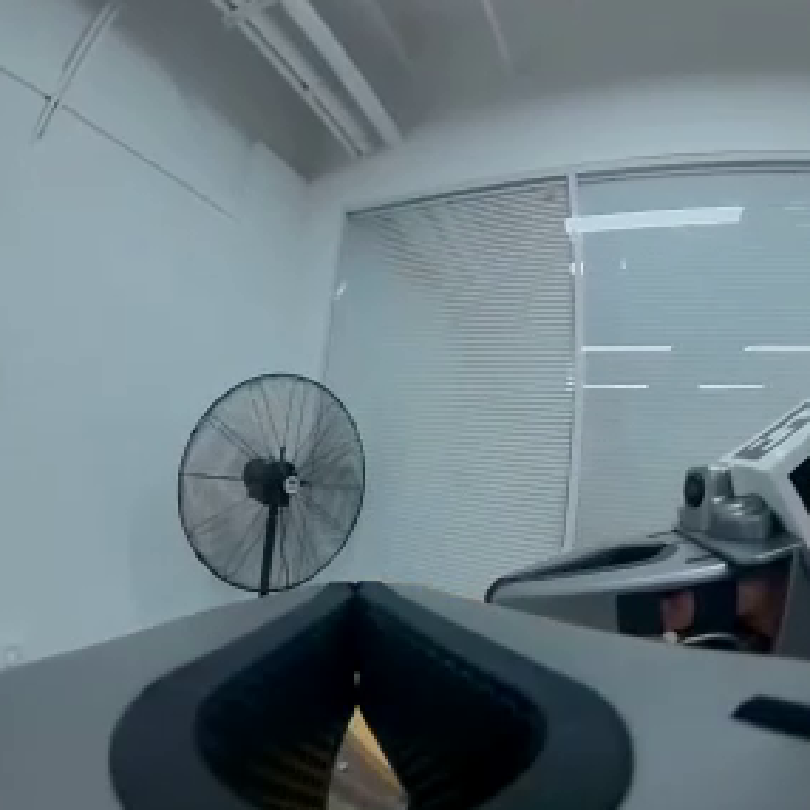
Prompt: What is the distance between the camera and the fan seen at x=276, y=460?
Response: Around 1.58m.

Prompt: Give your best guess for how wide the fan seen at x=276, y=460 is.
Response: The fan seen at x=276, y=460: about 0.66m.

